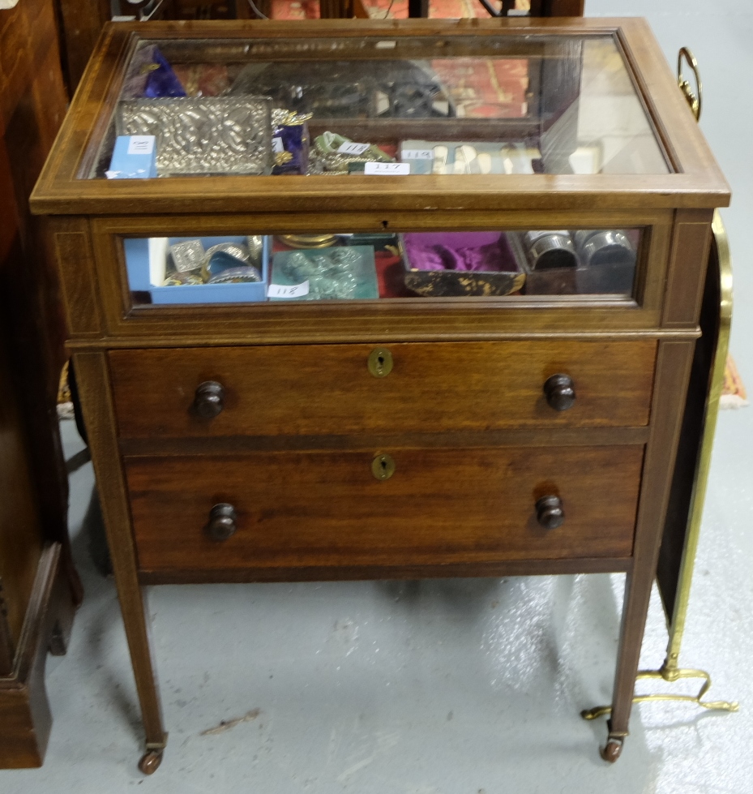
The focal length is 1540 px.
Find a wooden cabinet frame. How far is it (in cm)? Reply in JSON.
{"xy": [406, 319], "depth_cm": 139.5}
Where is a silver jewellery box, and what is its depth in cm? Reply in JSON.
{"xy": [203, 132], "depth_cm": 146.4}
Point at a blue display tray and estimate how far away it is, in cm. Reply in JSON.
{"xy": [156, 263], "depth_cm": 140.4}
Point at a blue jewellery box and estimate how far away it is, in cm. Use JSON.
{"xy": [134, 158], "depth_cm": 139.0}
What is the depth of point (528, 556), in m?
1.553
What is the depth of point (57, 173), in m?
1.339
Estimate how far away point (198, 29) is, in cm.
159.0
